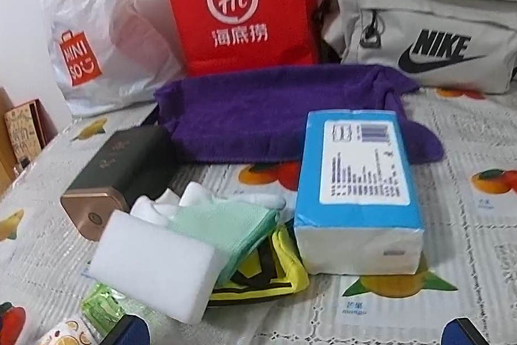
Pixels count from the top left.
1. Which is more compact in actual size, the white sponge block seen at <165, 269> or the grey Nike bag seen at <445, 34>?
white sponge block
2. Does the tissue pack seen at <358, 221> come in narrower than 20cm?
Yes
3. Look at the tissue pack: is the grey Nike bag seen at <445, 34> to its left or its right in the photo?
right
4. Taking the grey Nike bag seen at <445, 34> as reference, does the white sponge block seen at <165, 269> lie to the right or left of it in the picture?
left
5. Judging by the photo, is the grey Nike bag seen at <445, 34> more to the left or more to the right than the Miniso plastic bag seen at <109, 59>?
right
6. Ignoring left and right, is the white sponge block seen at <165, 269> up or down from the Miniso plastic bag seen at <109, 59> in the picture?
down
